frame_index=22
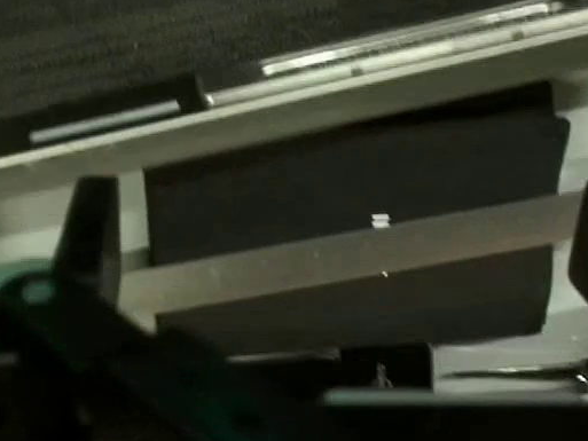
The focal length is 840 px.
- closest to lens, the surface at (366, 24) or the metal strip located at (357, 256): The metal strip located at (357, 256).
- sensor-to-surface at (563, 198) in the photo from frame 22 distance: 45.5 centimetres.
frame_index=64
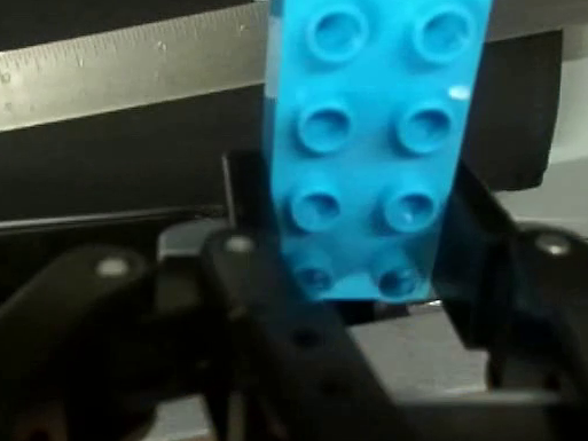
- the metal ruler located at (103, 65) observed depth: 26.4 centimetres.
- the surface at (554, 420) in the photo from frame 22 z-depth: 9.8 centimetres.
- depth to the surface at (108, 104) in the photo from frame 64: 27.1 centimetres.
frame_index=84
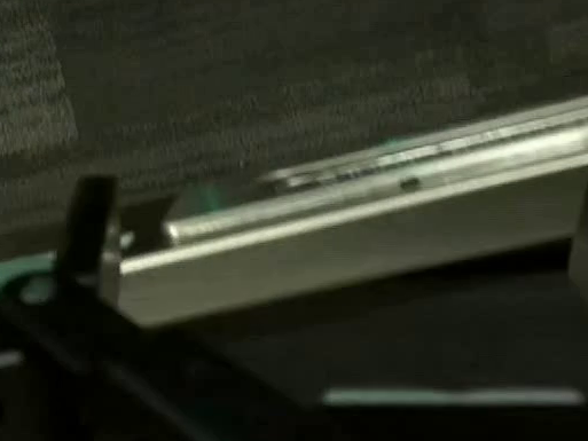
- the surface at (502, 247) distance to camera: 25.8 centimetres.
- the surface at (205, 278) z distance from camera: 25.2 centimetres.
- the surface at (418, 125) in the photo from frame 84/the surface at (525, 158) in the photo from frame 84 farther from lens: The surface at (418, 125) in the photo from frame 84.
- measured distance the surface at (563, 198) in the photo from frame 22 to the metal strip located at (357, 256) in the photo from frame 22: 11.2 centimetres.
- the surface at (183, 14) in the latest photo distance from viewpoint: 120.9 centimetres.
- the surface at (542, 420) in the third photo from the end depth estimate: 9.8 centimetres.
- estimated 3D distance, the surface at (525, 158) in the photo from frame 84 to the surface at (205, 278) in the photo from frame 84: 10.1 centimetres.
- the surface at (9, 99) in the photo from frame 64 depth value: 26.6 centimetres.
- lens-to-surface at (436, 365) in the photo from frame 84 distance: 27.0 centimetres.
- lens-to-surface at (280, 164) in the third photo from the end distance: 41.0 centimetres.
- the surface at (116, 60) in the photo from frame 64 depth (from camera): 26.4 centimetres.
